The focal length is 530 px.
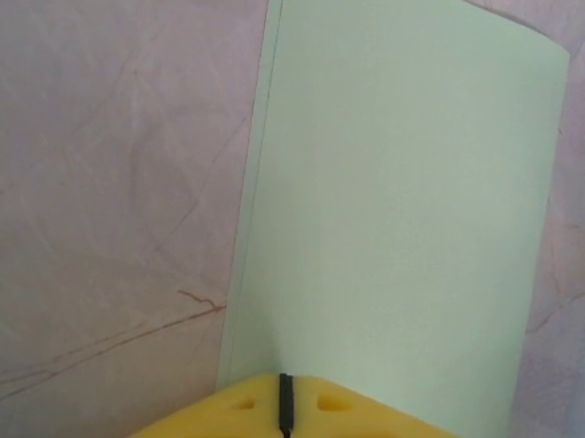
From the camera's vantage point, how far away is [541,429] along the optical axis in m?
0.184

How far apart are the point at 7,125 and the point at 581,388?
217mm

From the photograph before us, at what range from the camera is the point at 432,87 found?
0.108 metres

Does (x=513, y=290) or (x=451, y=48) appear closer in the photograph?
(x=451, y=48)

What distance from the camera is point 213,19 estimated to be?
73 mm

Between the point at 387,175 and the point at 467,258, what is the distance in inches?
1.57

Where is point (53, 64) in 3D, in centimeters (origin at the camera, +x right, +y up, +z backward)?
(-2.8, 1.8, -6.1)

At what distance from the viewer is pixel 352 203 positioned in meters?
0.099

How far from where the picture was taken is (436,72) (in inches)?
4.27

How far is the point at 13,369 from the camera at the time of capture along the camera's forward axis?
0.065 metres

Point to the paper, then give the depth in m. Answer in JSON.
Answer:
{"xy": [404, 180], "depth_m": 0.108}

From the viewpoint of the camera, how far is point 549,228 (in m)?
0.158

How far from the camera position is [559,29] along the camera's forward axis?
0.456ft

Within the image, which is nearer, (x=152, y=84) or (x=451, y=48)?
(x=152, y=84)

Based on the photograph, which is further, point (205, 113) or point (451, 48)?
point (451, 48)

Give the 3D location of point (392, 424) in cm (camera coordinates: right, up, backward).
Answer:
(1.4, -2.8, -7.2)

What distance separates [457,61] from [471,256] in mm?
48

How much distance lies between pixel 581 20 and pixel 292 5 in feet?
0.349
